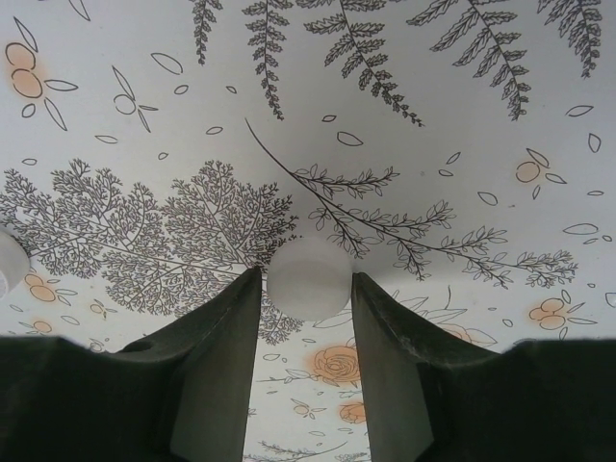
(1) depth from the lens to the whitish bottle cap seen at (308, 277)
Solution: about 13.8 cm
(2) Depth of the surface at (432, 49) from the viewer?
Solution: about 10.5 cm
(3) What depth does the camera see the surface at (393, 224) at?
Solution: about 13.6 cm
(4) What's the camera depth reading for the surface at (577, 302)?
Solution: about 14.8 cm
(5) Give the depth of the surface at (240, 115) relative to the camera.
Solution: about 12.0 cm
